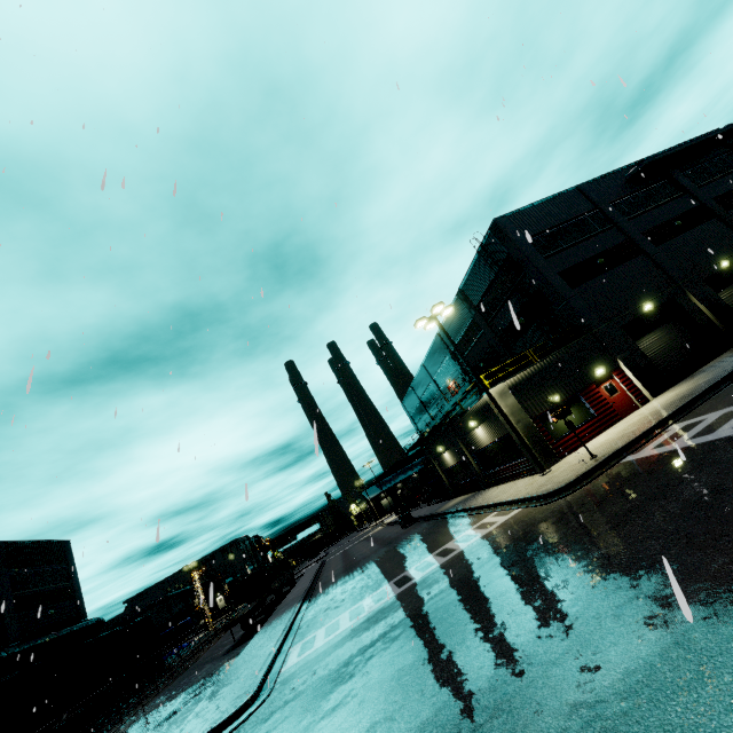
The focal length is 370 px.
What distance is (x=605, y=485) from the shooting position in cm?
1141

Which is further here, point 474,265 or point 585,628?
point 474,265

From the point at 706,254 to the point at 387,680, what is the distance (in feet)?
108

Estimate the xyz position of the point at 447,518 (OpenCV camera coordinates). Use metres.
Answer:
(5.51, 10.36, 25.02)

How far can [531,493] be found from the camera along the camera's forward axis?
15.0 metres

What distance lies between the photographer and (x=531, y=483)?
17188 millimetres

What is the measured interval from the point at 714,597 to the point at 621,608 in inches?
46.7

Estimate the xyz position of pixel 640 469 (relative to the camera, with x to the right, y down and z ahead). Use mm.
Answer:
(8163, 3050, 10906)

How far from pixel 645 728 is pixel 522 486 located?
1572 centimetres

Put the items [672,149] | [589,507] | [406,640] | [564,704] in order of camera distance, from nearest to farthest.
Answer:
1. [564,704]
2. [406,640]
3. [589,507]
4. [672,149]

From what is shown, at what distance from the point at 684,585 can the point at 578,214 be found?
91.7 ft

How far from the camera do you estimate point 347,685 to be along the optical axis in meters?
8.15

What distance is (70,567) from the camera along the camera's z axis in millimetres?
34688

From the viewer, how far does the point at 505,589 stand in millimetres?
8211

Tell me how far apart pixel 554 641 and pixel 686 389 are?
17.6 meters

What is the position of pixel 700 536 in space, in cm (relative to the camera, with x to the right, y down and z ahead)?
(532, 271, 584)

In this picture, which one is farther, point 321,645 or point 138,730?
point 138,730

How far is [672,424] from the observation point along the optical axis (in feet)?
45.2

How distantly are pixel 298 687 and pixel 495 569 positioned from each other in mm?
6162

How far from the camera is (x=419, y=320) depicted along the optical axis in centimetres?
2036

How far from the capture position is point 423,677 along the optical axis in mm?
6598

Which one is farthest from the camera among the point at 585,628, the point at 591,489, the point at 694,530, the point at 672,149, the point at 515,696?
the point at 672,149

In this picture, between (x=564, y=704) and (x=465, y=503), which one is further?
(x=465, y=503)
